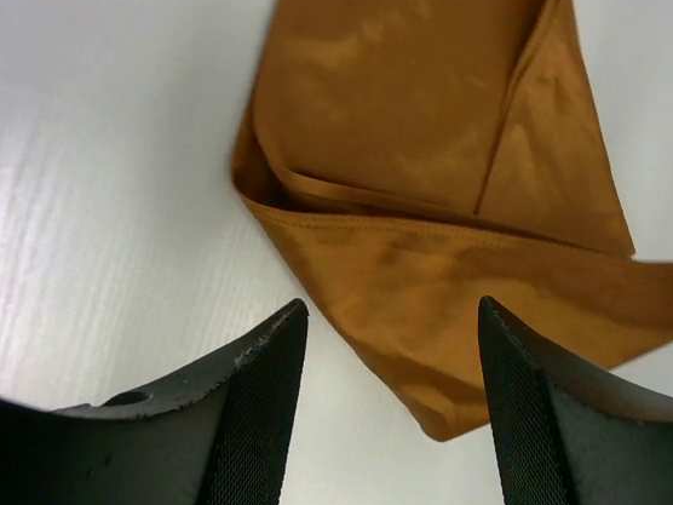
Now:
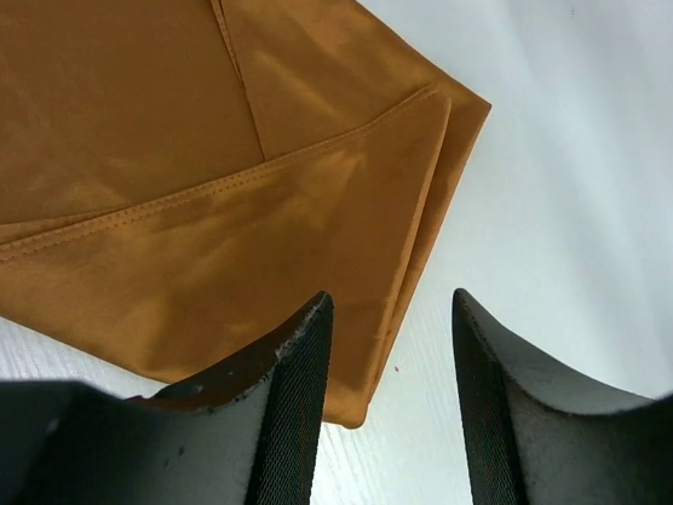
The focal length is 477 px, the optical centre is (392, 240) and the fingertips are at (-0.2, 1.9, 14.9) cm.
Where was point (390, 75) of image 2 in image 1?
[588, 192]
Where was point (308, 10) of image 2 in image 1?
[566, 117]
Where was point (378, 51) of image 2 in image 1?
[589, 171]
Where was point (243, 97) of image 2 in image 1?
[491, 154]
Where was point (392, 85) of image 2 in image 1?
[585, 200]
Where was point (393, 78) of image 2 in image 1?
[589, 195]
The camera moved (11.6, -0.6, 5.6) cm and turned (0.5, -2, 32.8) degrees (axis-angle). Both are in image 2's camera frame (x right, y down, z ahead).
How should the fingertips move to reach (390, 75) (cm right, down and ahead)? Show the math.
In image 1: (588, 192)
Lens distortion: small
Corrected for the turn = (588, 192) rotated by (-0.5, 2, -32.8) degrees = (549, 91)
Shift in x = 549 − 390 = 159 px
Pixels from centre = 549 − 392 = 157 px
Depth = (focal length × move right − pixels from centre × move ahead) / shift = (477 × 11.6 − 157 × 5.6) / 159 = (5533.2 − 879.2) / 159 = 4654 / 159 = 29.3 cm
Right of the camera = (x − centre x) × depth / focal length = (390 − 392) × 29.3 / 477 = -0.1 cm
Down from the camera = (y − centre y) × depth / focal length = (75 − 240) × 29.3 / 477 = -10.1 cm
From the fingertips = (right, down, depth) − fingertips = (-0.1, -10.1, 29.3) − (-0.2, 1.9, 14.9) = (0.1, -12.0, 14.4) cm
Would the fingertips close on that exact spot? no
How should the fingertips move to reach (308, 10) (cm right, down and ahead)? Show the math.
In image 1: (566, 117)
Lens distortion: small
Corrected for the turn = (566, 117) rotated by (-0.5, 2, -32.8) degrees = (489, 40)
Shift in x = 489 − 308 = 181 px
Pixels from centre = 489 − 392 = 97 px
Depth = (focal length × move right − pixels from centre × move ahead) / shift = (477 × 11.6 − 97 × 5.6) / 181 = (5533.2 − 543.2) / 181 = 4990 / 181 = 27.6 cm
Right of the camera ≈ -5.0 cm
Down from the camera ≈ -13.5 cm
From the fingertips = (right, down, depth) − fingertips = (-5.0, -13.5, 27.6) − (-0.2, 1.9, 14.9) = (-4.8, -15.4, 12.7) cm
Would the fingertips close on that exact spot? no
